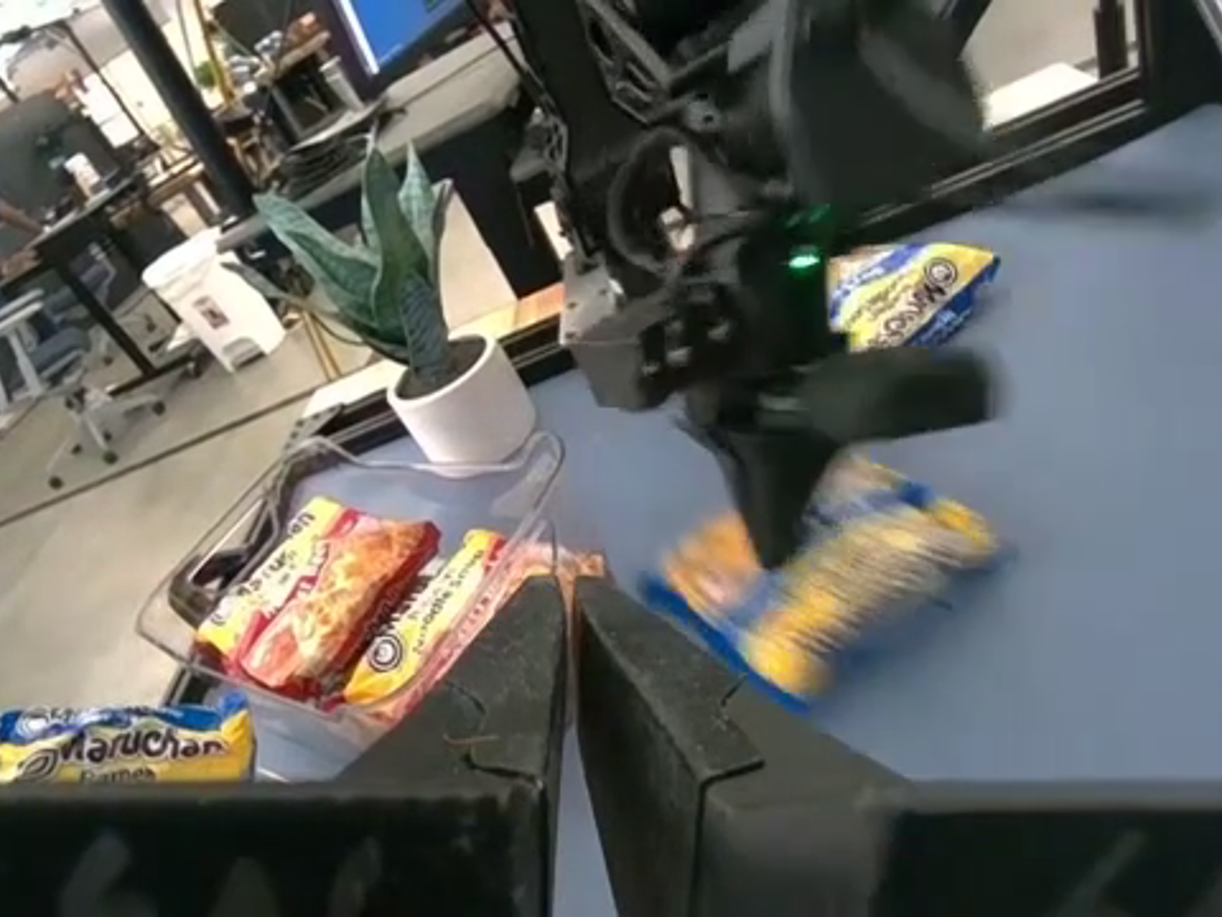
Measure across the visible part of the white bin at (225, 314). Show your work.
Physical size ≈ 60.5 cm
Edges: (174, 250), (254, 358)
Apparent size = sqrt((254 - 174)^2 + (358 - 250)^2) = 134 px
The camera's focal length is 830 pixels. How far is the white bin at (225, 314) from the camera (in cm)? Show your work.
Depth = focal length * physical size / apparent size = 830 * 60.5 / 134 = 374.7 cm
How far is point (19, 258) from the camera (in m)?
3.766
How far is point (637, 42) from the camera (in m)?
0.307
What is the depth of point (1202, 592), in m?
0.306
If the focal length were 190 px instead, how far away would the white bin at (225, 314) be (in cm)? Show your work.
Depth = focal length * physical size / apparent size = 190 * 60.5 / 134 = 85.8 cm
